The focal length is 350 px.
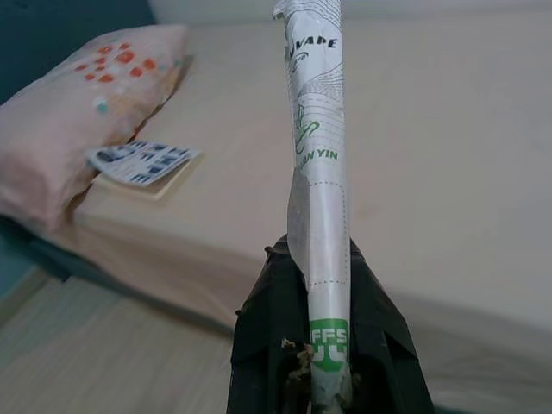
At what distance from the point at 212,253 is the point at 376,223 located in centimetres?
25.0

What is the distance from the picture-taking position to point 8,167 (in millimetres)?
675

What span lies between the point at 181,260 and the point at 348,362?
0.559m

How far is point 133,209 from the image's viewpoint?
62.7 cm

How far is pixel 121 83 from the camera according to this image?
78.8cm

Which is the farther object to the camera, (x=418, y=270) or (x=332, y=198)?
(x=418, y=270)

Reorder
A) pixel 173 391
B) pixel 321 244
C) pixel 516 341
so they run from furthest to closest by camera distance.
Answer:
pixel 173 391 → pixel 516 341 → pixel 321 244

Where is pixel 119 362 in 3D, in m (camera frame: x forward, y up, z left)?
(0.893, -0.409, 0.404)

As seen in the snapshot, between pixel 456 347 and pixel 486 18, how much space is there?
81.6cm

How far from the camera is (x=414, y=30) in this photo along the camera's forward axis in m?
0.883

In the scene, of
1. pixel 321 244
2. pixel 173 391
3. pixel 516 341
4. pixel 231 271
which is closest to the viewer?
pixel 321 244

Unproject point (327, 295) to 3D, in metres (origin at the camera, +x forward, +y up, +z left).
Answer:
(0.065, -0.017, -0.009)

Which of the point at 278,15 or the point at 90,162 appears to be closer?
the point at 278,15

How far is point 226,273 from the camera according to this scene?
0.552 metres

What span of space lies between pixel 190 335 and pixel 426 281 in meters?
0.684

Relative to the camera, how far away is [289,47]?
11.0cm

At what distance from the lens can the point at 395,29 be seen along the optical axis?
0.907m

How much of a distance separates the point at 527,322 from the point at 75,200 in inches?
29.22

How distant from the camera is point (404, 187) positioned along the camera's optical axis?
1.722 feet

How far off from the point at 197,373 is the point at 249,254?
49.3 cm

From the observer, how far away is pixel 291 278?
7.2cm

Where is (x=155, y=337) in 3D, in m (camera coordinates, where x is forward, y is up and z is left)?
(0.923, -0.356, 0.321)

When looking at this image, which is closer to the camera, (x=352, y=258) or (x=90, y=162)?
(x=352, y=258)
